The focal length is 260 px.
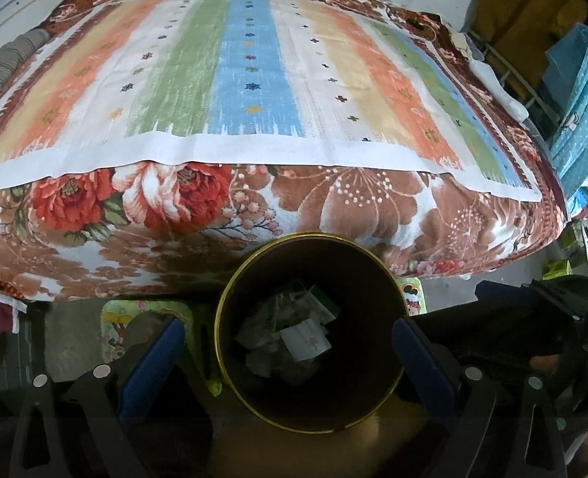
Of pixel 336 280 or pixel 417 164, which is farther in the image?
pixel 336 280

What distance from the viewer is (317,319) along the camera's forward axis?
447 mm

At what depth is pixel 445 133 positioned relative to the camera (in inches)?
17.22

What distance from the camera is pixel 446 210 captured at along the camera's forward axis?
0.348 metres

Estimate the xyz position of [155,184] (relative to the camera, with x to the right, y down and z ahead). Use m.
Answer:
(-0.144, -0.058, 0.237)

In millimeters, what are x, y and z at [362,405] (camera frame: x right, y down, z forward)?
(89, 210, 268)

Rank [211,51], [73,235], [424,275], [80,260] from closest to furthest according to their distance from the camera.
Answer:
[73,235], [80,260], [211,51], [424,275]

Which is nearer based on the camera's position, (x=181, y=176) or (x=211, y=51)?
(x=181, y=176)

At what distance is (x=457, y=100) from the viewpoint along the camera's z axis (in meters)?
0.565

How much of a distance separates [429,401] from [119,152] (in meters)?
0.328

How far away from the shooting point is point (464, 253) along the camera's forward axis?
42.0cm

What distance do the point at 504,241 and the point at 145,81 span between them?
760 millimetres

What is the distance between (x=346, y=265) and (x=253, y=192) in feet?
0.598

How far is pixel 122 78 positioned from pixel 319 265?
0.453 meters

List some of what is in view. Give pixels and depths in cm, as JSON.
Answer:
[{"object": "striped cover", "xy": [242, 76], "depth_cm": 34.0}, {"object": "floral blanket", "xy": [368, 205], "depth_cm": 31.0}]

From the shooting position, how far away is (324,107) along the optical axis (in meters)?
0.348

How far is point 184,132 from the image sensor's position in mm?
262

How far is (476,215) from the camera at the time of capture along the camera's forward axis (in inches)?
14.71
